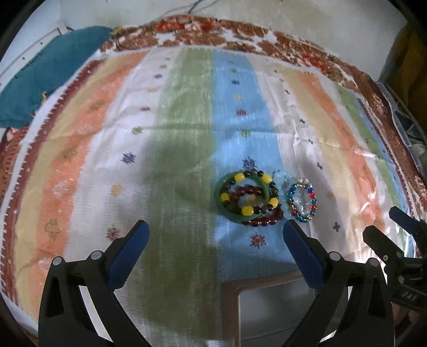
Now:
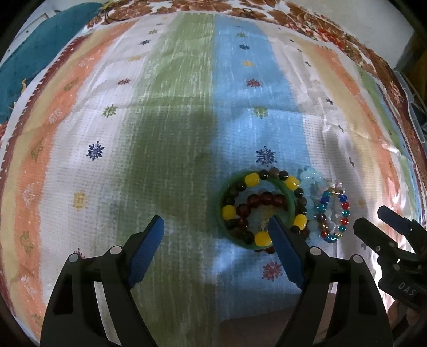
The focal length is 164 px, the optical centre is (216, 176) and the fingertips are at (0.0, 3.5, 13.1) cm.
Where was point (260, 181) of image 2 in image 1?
[245, 178]
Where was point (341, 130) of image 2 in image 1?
[310, 143]
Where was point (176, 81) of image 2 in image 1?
[185, 112]
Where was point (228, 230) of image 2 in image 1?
[225, 208]
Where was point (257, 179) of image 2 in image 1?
[242, 176]
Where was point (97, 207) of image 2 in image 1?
[132, 194]
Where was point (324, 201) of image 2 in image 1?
[291, 190]
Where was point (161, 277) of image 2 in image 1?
[179, 242]
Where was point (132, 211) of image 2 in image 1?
[159, 197]
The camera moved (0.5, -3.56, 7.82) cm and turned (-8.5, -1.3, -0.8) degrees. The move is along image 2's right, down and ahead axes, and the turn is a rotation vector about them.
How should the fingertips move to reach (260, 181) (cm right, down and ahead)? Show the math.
Match in image 1: (245, 178)
Lens distortion: small
With the camera's turn undone = (245, 178) rotated by (8.5, 1.3, 0.8) degrees = (249, 154)
Shift in y = 154 - 181 = -27 px
Pixels from centre = 154 - 176 = -22 px
Depth = (focal length × move down - pixels from centre × move ahead) / shift = (164 × (-3.56) - (-22) × 7.82) / (-27) = (-583.84 - (-172.04)) / (-27) = -411.8 / (-27) = 15.3 cm
Right of the camera = (x - centre x) × depth / focal length = (260 - 216) × 15.3 / 164 = 4.1 cm
Down from the camera = (y - centre y) × depth / focal length = (181 - 176) × 15.3 / 164 = 0.5 cm
Offset = (right, down, depth) - fingertips = (4.1, 0.5, 15.3) - (0.0, 3.5, 13.1) = (4.1, -3.0, 2.2) cm
Between the fingers? no
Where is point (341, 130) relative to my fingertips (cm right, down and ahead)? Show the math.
Match in image 1: (310, 143)
Lens distortion: too large to triangulate
Depth by eye ≈ 19.4 cm
Right of the camera ≈ 19.5 cm
Down from the camera ≈ -7.1 cm
Offset = (right, down, depth) - fingertips = (19.5, -7.1, 19.4) - (0.0, 3.5, 13.1) = (19.5, -10.6, 6.3) cm
Between the fingers? no
